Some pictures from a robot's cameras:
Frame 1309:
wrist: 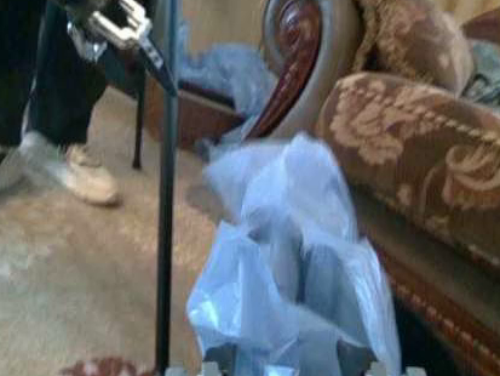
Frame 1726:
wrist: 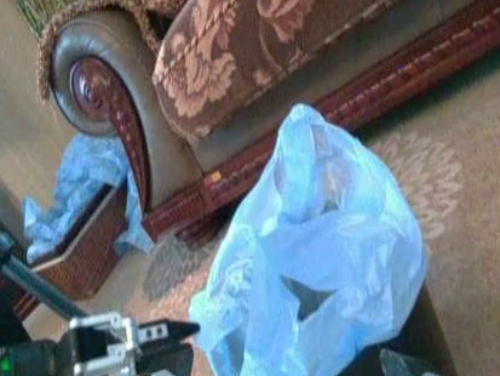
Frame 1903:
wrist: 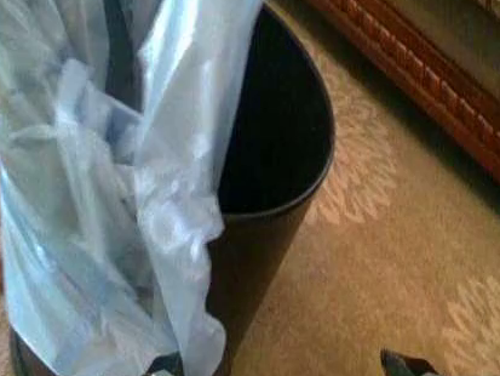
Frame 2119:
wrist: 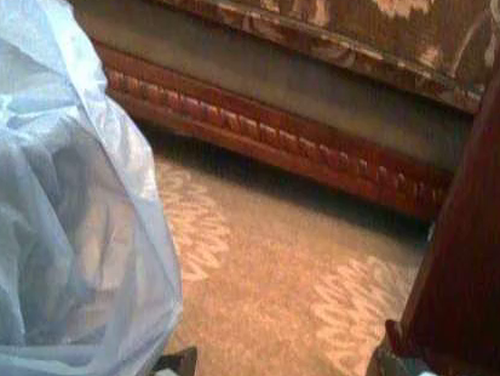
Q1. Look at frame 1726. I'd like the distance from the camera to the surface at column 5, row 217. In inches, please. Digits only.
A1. 91.7

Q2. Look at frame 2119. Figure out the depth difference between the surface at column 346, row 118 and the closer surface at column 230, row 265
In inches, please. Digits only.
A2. 5.1

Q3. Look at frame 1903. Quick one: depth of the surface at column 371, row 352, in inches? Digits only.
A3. 20.5

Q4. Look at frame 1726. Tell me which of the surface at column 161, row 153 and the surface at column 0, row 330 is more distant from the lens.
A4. surface at column 161, row 153

